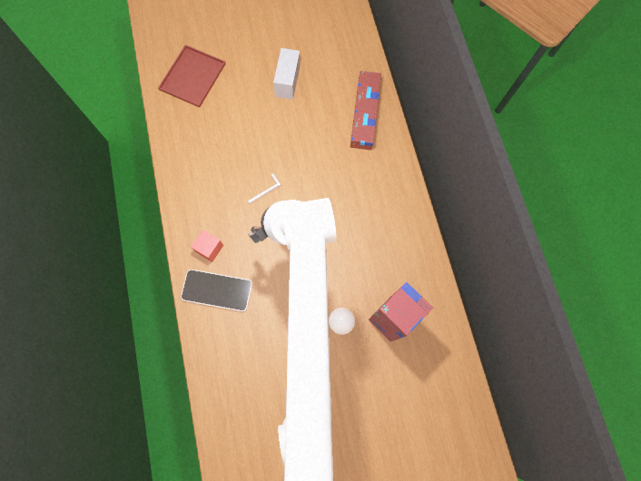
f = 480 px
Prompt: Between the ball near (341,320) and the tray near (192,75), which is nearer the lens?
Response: I'd say the ball.

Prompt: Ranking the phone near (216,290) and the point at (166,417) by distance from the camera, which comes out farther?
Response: The point at (166,417) is further.

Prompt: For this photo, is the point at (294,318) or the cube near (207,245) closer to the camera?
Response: The point at (294,318) is nearer.

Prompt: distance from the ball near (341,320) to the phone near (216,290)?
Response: It comes to 11.3 inches.

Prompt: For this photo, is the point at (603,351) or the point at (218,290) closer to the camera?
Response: The closer one is the point at (218,290).

